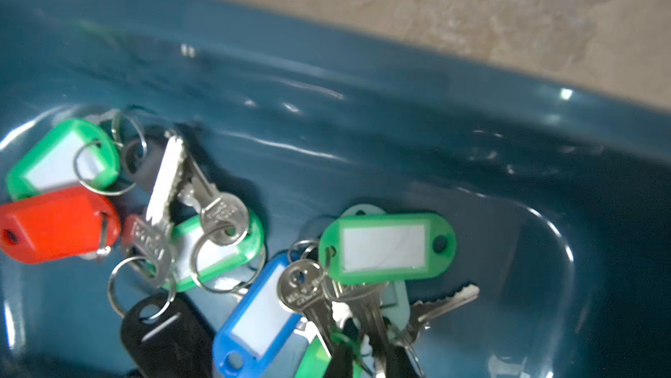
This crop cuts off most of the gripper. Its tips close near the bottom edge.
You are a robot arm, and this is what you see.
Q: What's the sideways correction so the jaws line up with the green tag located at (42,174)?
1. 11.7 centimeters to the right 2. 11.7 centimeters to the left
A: 2.
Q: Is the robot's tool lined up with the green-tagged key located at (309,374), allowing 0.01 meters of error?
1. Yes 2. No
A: 2.
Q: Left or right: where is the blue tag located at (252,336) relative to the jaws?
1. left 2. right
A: 1.
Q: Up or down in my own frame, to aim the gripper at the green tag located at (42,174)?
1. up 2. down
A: 1.
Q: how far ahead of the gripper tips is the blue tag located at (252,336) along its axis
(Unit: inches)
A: 0.4 inches
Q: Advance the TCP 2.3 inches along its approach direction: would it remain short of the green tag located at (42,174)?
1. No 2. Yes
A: 1.
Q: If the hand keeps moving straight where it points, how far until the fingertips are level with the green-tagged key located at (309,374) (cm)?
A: 0.5 centimeters
